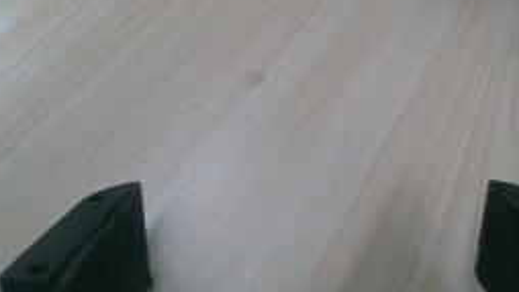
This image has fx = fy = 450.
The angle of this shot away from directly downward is 32 deg.
